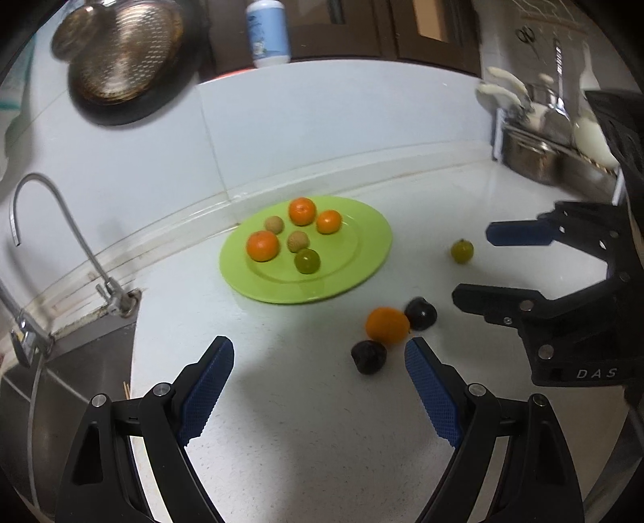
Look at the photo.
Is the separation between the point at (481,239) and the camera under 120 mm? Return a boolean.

False

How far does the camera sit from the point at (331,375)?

About 191 mm.

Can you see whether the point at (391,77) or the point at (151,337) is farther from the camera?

Probably the point at (391,77).

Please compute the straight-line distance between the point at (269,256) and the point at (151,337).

Around 182 mm.

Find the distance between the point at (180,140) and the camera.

The camera is 287 mm from the point at (180,140).

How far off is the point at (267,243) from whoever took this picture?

Roughly 292 mm.

